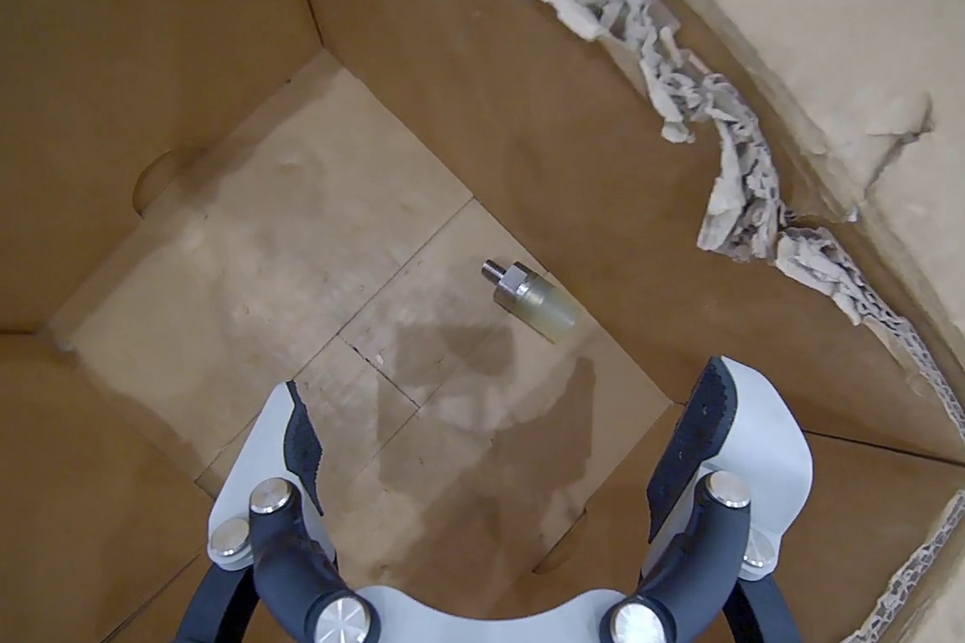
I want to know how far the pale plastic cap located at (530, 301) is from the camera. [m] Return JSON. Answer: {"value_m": 0.215}
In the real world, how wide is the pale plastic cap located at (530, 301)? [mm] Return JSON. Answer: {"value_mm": 31}
